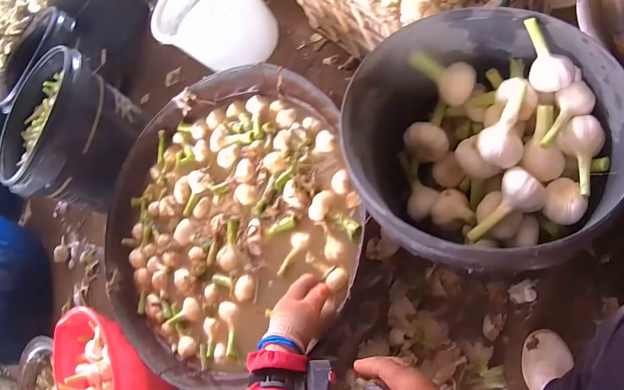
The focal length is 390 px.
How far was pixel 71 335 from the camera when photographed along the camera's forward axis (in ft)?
2.28

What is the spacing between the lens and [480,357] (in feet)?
1.85

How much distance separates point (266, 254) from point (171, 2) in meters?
0.73

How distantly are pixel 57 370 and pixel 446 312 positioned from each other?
0.84 meters

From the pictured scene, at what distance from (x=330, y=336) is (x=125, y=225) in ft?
1.69

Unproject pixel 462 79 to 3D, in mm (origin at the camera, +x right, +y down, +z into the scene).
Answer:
(192, -148, 456)

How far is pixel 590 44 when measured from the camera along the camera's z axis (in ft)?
1.06

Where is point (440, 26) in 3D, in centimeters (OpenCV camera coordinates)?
(14.9, -19.9, 41.0)

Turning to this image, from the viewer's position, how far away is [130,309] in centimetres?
74.3

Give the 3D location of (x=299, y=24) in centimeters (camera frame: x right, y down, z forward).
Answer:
(-4.6, -49.3, 105.4)

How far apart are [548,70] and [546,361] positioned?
1.486 ft

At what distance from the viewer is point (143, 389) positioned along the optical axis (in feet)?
2.06

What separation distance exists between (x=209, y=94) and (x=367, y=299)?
537 mm

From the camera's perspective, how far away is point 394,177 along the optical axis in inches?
20.79

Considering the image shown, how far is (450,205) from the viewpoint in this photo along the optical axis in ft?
1.59

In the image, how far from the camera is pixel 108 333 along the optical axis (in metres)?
0.62

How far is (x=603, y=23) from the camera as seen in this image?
40.3 cm
